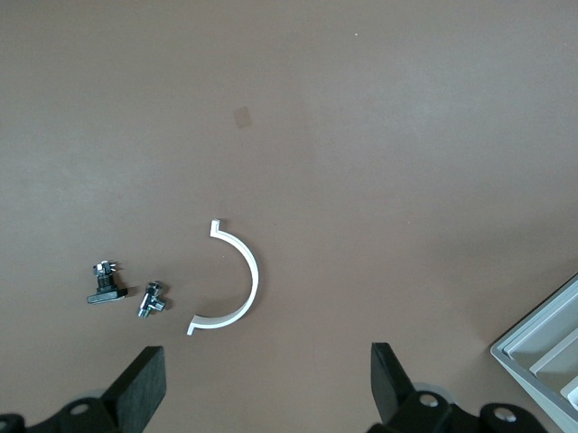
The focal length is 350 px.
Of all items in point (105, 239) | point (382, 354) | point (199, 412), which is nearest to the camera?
point (382, 354)

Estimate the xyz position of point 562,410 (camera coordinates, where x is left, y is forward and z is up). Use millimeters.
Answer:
(-334, 430, -235)

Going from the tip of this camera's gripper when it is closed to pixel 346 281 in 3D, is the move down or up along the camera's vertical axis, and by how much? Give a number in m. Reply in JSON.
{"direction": "down", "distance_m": 0.039}

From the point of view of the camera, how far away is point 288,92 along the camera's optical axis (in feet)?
1.778

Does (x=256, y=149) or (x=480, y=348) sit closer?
(x=256, y=149)

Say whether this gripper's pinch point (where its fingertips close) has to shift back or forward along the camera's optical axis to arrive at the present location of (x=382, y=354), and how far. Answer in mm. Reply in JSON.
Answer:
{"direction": "back", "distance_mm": 27}

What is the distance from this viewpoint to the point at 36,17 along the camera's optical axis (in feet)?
1.731

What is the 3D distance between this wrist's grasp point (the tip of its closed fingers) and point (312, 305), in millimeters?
427

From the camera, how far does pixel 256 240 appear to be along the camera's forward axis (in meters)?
0.569

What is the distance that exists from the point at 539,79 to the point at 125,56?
0.643 m

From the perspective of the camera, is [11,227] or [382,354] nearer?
[382,354]

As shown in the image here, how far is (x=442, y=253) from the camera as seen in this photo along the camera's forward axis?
22.52 inches

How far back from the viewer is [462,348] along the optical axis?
59.1cm

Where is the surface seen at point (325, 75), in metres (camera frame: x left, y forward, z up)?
(-0.052, 0.539, 0.225)

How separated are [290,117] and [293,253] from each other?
21.7 centimetres

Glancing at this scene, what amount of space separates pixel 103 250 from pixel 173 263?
4.62 inches

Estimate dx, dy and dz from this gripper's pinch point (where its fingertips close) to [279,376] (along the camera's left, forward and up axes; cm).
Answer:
(1.1, 43.3, -20.5)

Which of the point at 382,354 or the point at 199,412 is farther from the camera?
the point at 199,412

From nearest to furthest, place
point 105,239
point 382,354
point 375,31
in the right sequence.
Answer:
point 382,354
point 375,31
point 105,239

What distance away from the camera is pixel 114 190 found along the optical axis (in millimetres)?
559

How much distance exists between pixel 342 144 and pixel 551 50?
0.350m

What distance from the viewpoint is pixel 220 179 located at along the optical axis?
55.7 centimetres

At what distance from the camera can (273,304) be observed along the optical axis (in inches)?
22.90

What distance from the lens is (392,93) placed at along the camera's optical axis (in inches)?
21.35

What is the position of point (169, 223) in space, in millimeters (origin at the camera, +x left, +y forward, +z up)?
(198, 565, -5)

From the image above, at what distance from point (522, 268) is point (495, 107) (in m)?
0.266

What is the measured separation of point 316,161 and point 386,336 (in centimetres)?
31.6
